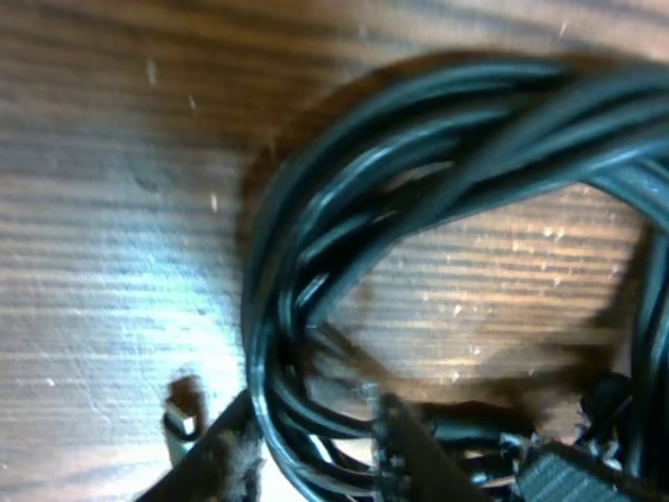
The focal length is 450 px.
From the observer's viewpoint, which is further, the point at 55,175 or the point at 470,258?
the point at 470,258

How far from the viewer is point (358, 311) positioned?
0.101 metres

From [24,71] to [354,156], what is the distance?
49 mm

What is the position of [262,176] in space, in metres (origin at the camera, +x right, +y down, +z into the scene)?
(-0.012, -0.013, 0.076)

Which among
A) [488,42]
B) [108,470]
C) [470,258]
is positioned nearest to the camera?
[488,42]

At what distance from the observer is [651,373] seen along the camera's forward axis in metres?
0.112

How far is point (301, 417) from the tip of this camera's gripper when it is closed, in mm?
7

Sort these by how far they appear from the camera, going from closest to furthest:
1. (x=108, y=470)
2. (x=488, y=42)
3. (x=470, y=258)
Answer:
(x=488, y=42) → (x=470, y=258) → (x=108, y=470)

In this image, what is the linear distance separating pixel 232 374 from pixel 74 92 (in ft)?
0.229

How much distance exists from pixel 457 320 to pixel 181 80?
0.078m

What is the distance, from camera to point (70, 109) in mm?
65

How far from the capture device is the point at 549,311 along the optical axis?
0.362 feet

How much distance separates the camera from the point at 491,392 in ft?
0.425

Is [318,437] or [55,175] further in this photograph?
[318,437]

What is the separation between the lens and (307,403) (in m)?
0.099

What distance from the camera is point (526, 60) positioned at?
0.229 ft

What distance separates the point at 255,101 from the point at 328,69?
1.2 cm

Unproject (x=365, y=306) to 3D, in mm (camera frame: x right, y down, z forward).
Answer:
(7, 12, 100)

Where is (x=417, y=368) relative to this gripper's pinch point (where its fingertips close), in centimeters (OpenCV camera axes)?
(2.5, -0.4, 2.2)

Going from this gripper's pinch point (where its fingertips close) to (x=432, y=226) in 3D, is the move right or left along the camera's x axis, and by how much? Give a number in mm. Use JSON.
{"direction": "right", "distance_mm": 21}

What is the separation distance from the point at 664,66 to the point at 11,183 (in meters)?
0.107

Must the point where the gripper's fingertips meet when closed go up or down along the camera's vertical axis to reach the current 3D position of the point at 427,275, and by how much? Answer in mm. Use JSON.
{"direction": "up", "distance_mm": 29}

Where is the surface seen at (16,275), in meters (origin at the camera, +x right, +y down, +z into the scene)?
(-0.059, 0.005, 0.081)

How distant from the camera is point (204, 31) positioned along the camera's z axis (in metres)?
0.061

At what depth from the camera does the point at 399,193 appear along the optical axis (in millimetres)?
80

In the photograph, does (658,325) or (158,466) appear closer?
(658,325)

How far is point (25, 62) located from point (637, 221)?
0.113 m
